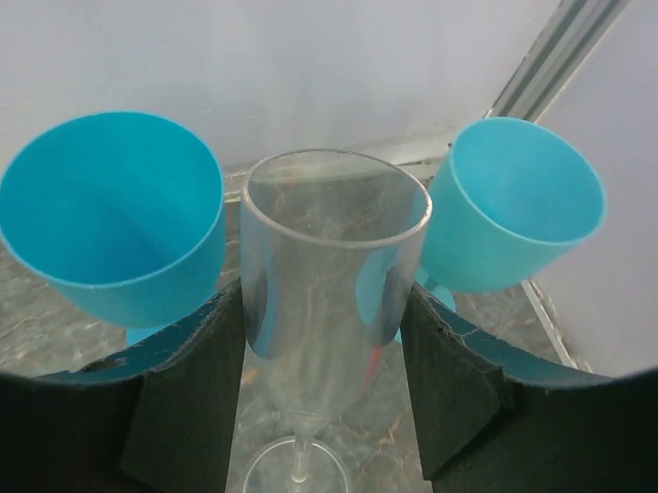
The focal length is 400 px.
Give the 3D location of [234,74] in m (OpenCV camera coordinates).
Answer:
(-0.065, -0.120, 0.276)

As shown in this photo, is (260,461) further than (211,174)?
Yes

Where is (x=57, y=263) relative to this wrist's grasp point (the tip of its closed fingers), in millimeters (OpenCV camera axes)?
(-114, -10, 19)

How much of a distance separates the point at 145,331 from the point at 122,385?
0.830ft

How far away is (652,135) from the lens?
291 millimetres

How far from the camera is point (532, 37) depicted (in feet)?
1.09

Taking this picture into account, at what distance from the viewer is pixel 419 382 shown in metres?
0.11

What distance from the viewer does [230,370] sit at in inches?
4.48

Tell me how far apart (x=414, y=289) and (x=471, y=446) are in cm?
6.2

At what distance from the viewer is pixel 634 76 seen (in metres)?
0.30

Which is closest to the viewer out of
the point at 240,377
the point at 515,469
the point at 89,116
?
the point at 515,469

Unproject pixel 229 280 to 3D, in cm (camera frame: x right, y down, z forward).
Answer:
(-7.9, 2.6, 32.0)

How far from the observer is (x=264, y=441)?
0.27 meters

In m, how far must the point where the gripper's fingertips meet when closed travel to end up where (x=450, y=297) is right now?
0.23

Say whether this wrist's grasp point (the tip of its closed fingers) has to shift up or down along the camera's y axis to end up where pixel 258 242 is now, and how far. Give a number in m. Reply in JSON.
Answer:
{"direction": "up", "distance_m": 0.018}

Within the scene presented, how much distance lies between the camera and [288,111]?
12.52 inches

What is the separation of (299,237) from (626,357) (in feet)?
1.19

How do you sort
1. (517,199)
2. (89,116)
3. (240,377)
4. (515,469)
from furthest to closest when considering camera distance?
(517,199) → (89,116) → (240,377) → (515,469)

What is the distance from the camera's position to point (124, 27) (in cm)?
22.9

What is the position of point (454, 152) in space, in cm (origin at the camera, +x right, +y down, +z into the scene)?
(6.8, -5.1, 21.5)

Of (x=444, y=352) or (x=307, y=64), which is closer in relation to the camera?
(x=444, y=352)

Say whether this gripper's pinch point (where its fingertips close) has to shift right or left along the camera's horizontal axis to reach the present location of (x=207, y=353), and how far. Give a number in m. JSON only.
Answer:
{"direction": "left", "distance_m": 0.026}

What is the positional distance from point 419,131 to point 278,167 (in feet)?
0.99

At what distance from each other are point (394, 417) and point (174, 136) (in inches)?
9.25

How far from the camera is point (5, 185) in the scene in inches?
5.75

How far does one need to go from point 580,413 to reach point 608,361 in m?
0.38

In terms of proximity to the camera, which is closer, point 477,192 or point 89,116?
point 89,116
